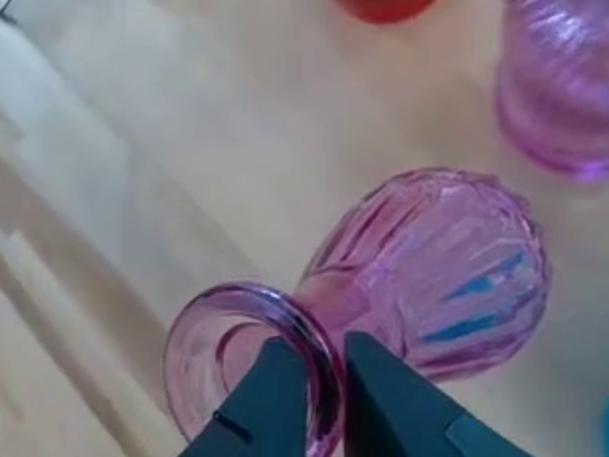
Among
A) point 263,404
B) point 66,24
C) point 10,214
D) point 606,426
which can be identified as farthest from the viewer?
point 10,214

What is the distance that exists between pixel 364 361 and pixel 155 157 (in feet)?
0.758

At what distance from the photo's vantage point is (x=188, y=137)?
0.978 ft

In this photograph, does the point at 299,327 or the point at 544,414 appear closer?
the point at 299,327

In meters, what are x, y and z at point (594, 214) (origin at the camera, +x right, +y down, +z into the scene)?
(0.108, -0.005, 0.249)

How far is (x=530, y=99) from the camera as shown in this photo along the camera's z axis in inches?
7.80

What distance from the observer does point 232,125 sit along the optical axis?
293 mm

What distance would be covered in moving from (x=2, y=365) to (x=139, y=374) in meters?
0.123

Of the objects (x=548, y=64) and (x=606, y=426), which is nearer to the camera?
(x=548, y=64)

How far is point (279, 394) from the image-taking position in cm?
7.9

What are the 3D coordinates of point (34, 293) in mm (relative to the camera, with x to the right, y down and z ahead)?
(-210, 51, 484)

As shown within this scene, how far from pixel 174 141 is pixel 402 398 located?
241 mm

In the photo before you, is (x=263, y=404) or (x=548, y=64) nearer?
(x=263, y=404)

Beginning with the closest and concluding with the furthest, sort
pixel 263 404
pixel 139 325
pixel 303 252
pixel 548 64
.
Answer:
pixel 263 404 → pixel 548 64 → pixel 303 252 → pixel 139 325

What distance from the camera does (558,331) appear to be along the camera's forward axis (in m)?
0.248

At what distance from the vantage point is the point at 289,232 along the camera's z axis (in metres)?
0.281

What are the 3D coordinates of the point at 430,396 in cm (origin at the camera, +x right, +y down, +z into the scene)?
(1.6, 2.1, 8.0)

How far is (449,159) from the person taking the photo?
0.870 ft

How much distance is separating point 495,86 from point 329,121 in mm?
68

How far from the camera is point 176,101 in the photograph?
0.302 metres

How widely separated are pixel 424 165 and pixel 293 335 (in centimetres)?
17.8

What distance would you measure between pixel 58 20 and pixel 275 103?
0.130 meters

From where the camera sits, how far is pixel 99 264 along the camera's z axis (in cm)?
47.0
